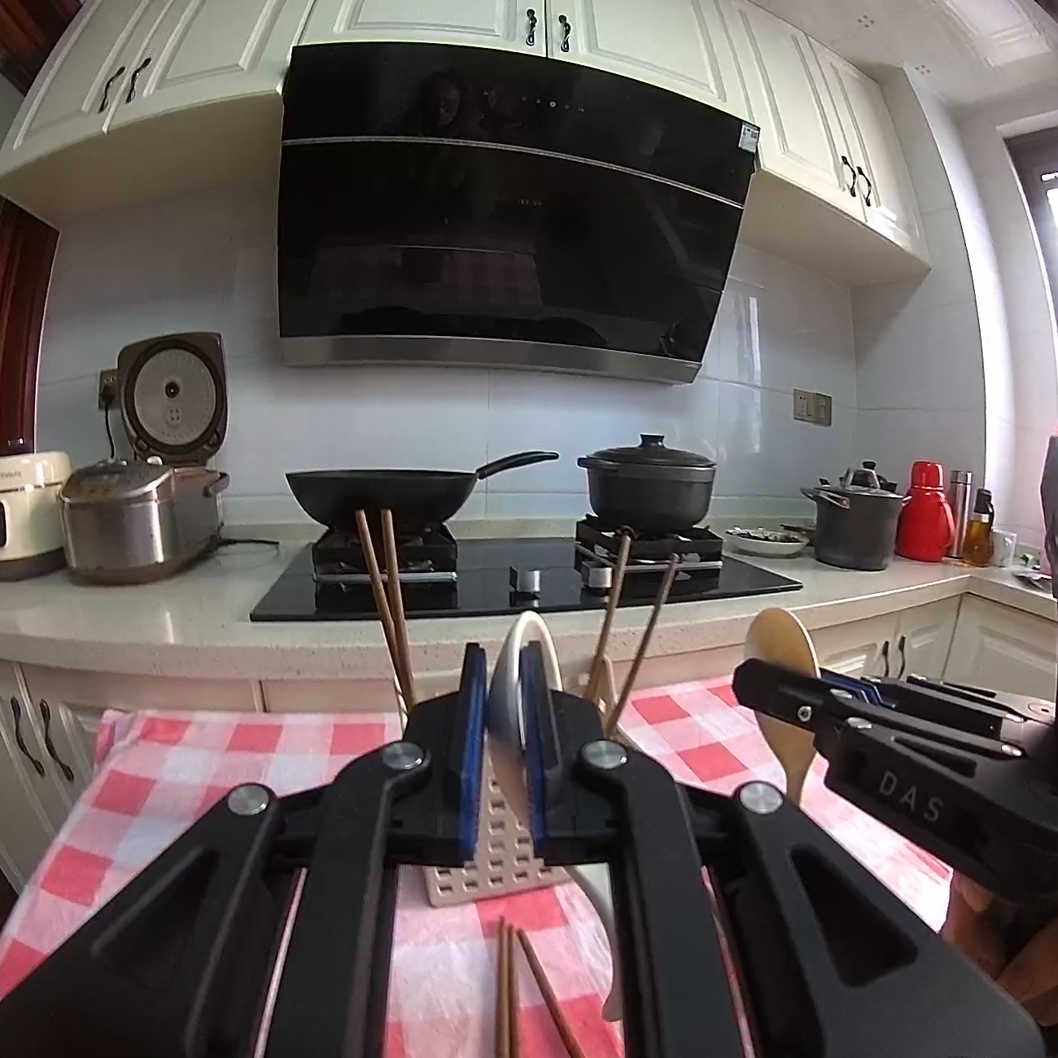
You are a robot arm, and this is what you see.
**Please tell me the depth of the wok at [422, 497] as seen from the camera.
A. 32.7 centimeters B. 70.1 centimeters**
B

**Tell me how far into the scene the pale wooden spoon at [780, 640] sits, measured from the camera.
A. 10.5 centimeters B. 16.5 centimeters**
B

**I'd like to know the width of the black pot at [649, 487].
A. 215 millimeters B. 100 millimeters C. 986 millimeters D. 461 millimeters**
A

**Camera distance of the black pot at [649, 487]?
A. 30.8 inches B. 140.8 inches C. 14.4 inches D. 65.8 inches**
A

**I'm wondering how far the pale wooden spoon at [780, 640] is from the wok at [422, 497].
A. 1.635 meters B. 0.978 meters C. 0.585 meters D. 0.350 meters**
C

